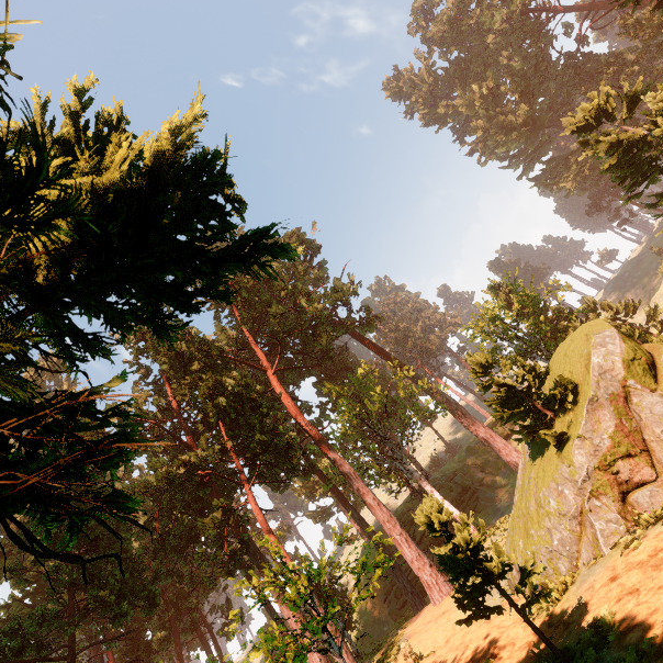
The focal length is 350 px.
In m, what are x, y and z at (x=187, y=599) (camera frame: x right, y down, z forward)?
(-15.37, 28.41, 37.04)

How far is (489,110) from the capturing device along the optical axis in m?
63.2

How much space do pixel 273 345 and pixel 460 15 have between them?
7088 cm

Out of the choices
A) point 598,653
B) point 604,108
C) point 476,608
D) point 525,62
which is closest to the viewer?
point 598,653

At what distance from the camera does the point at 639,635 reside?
5.57 m

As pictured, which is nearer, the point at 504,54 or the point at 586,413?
the point at 586,413

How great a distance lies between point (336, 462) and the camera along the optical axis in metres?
25.0

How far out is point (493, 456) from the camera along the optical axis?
43.6 metres

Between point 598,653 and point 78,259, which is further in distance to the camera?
point 598,653

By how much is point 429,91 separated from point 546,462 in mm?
79301

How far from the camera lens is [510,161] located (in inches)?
2539

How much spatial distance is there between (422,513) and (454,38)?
81.2m

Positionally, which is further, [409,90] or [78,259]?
[409,90]

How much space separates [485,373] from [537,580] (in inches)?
264

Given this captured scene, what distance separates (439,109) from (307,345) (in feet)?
199

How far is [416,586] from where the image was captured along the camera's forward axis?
33766mm

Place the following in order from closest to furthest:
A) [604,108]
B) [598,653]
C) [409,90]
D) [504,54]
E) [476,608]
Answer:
[598,653] → [476,608] → [604,108] → [504,54] → [409,90]

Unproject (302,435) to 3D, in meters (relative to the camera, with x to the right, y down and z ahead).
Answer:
(-3.34, 11.54, 39.03)

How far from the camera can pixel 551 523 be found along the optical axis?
10.8 m

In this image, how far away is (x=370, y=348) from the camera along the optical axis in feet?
132

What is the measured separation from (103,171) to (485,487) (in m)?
47.7

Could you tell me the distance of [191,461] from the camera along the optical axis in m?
22.1

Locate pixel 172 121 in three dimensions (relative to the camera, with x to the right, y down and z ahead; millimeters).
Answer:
(-1230, -1619, 2665)
